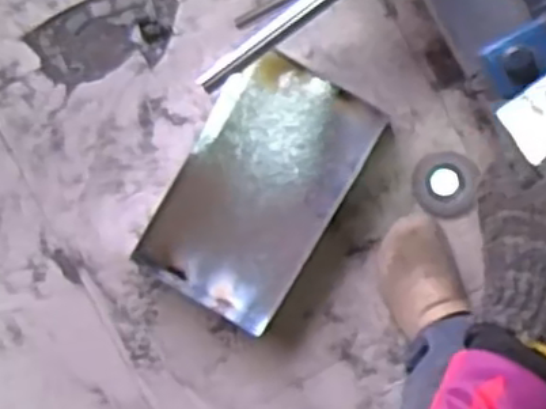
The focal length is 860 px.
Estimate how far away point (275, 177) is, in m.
1.234
